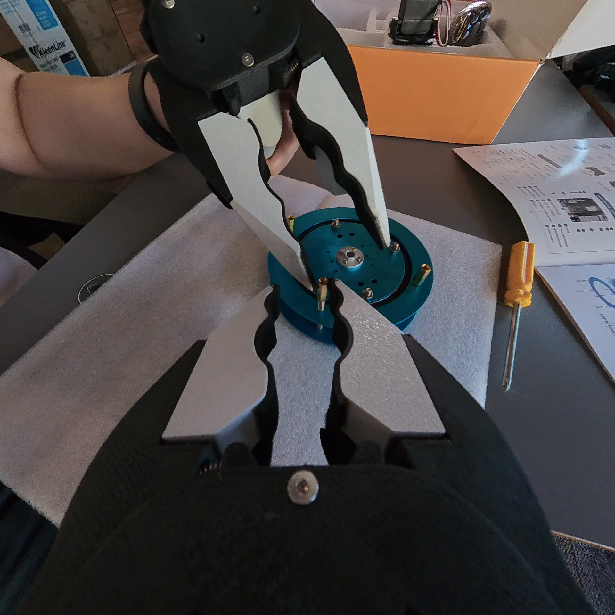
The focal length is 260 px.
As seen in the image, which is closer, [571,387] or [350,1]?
[571,387]

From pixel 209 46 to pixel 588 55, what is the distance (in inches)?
29.41

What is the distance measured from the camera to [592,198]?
0.253 m

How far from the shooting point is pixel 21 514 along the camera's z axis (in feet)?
0.785

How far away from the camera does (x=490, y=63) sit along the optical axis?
0.893 ft

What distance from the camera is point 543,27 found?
28.5cm

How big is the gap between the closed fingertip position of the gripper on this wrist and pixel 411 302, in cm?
7.3

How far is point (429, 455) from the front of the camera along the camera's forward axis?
59mm

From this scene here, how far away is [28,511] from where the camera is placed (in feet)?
0.791

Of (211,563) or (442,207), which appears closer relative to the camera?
(211,563)

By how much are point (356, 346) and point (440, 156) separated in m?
0.347

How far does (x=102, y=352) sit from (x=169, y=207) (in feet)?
0.520

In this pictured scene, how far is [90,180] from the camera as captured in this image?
0.304m

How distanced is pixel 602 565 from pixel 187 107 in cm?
119.5

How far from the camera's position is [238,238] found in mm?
233

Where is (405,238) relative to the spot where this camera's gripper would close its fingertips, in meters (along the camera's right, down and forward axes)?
(0.079, -0.042, 0.051)

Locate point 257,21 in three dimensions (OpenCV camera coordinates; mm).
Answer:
(-24, -138, 124)

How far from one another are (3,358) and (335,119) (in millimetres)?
259

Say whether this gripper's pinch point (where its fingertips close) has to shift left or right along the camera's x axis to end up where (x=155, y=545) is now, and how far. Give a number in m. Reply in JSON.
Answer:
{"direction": "left", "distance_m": 0.024}

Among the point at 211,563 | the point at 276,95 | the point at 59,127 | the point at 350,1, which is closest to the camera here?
the point at 211,563

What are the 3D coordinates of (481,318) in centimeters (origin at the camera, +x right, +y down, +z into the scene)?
(13.1, 0.9, 19.4)

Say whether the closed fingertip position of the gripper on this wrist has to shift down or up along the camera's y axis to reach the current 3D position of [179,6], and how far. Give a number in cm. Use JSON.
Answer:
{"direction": "up", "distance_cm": 12.8}

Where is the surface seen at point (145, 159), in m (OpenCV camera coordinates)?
(-0.173, -0.158, 0.276)

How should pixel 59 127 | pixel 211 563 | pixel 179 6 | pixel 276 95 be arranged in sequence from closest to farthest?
pixel 211 563 → pixel 179 6 → pixel 276 95 → pixel 59 127

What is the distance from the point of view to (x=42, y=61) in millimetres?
1816

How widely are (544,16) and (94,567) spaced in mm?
532

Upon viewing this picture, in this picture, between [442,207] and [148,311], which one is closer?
[148,311]
